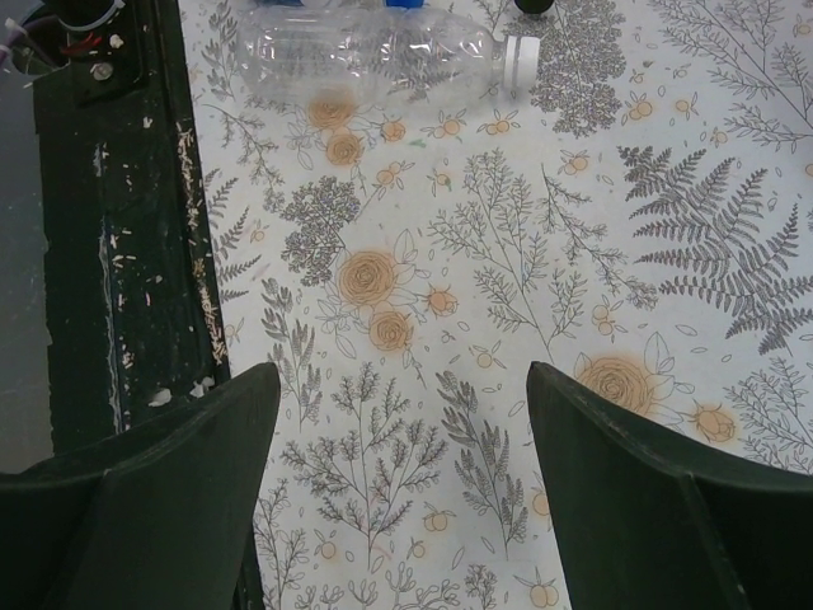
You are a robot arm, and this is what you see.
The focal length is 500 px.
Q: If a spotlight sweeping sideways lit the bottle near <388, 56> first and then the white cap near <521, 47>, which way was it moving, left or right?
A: right
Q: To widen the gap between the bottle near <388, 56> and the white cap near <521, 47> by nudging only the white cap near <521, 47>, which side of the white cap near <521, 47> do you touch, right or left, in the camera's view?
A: left
